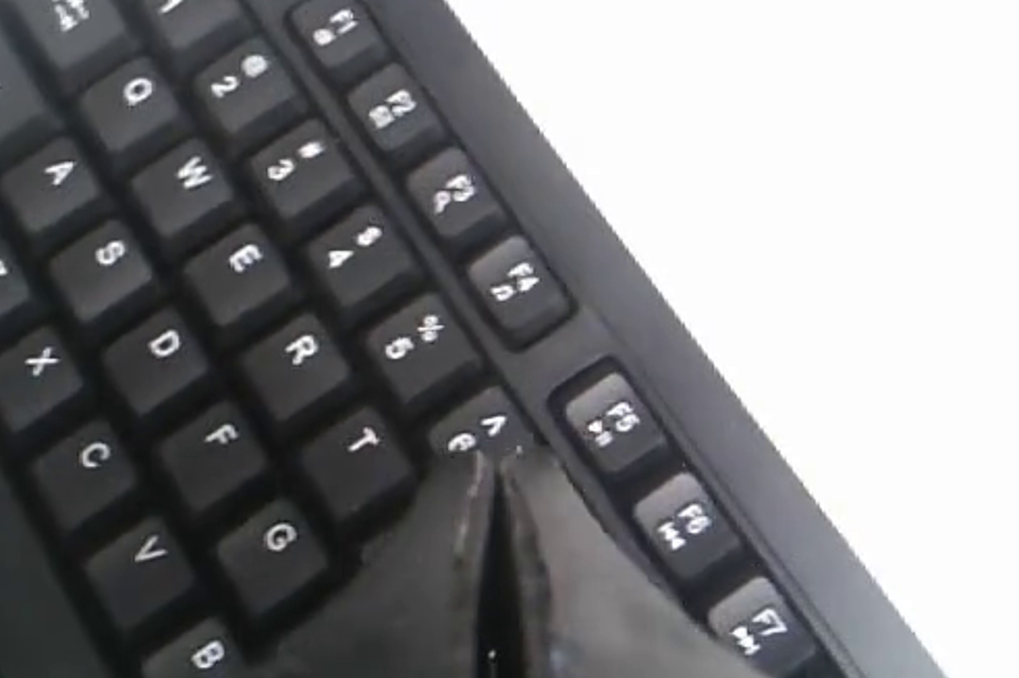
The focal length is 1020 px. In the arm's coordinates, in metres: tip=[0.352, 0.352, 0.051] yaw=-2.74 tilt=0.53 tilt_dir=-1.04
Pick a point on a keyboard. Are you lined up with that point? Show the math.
Keyboard: pixel (204, 245)
Spot straight below the gripper: (506, 550)
Offset right in the image ~ -0.054 m
Offset up in the image ~ 0.050 m
Image right, in the arm's axes = (cos(yaw), sin(yaw)) = (cos(-2.74), sin(-2.74)) = (-0.920, -0.391)
Image up, in the arm's axes = (-sin(yaw), cos(yaw)) = (0.391, -0.920)
Move = offset right * image right + offset up * image up = -0.054 * (-0.920, -0.391) + 0.050 * (0.391, -0.920) = (0.069, -0.025) m
Goal = tip + move = (0.352, 0.352) + (0.069, -0.025) = (0.421, 0.327) m
Length of the move = sqrt(0.069**2 + (-0.025)**2) = 0.073 m
Lined up (within 0.02 m)? 0.073 >= 0.02, so no
